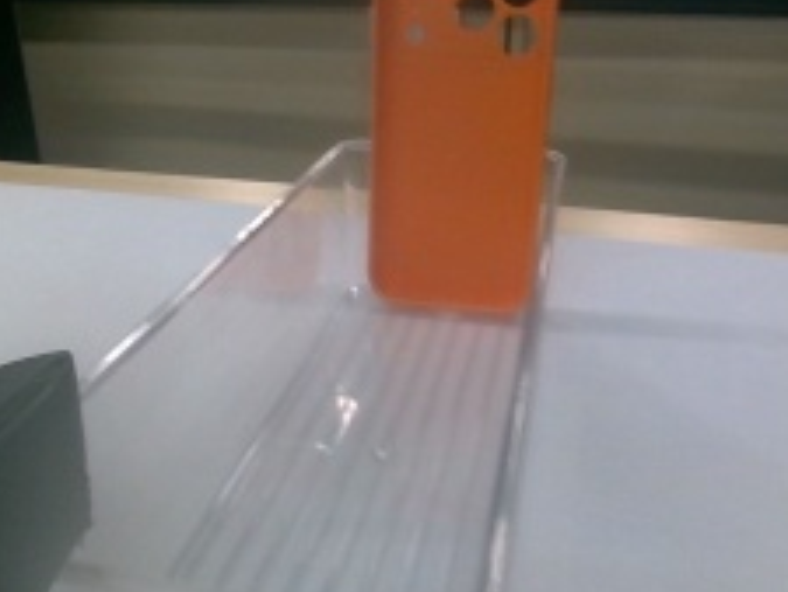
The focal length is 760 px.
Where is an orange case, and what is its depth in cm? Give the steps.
Pixel: (464, 36)
Endpoints: (372, 122), (547, 127)
Span in the image = √((547 − 372)² + (127 − 122)²) = 175 px
True span ≈ 7.5 cm
Depth = focal length × true span ÷ span in the image = 760 × 7.5 ÷ 175 = 32.6 cm
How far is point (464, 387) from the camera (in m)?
0.296
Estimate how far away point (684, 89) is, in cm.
141.4
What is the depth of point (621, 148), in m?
1.493
